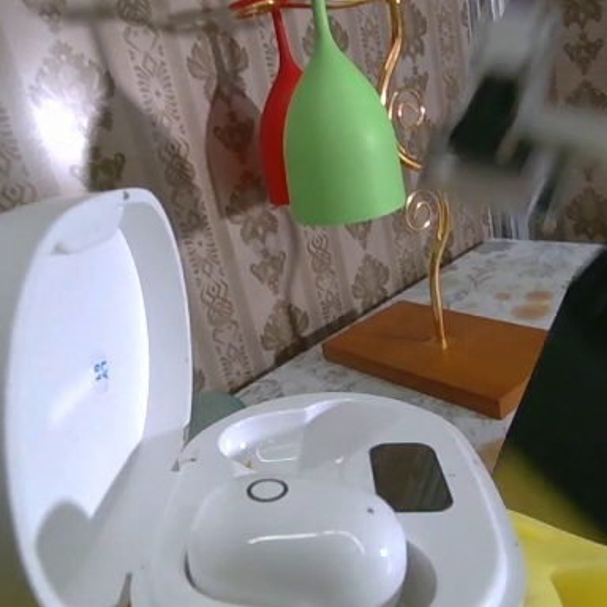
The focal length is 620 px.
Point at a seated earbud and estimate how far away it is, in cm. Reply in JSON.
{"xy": [310, 546], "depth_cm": 5.7}
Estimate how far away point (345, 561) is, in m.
0.055
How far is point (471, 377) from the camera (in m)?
0.505
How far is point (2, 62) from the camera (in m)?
0.438
